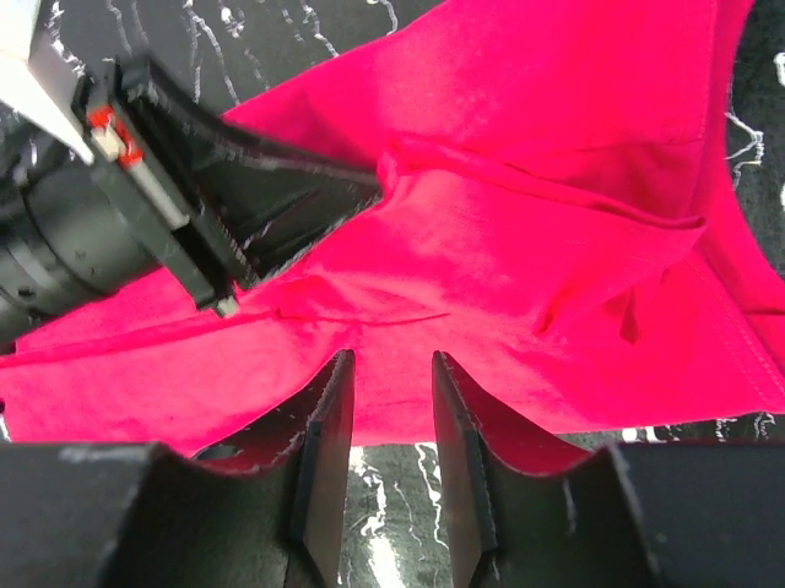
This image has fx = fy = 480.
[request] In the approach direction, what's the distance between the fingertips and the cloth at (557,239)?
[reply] 2.7 inches
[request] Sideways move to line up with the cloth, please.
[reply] right: 2.8 inches
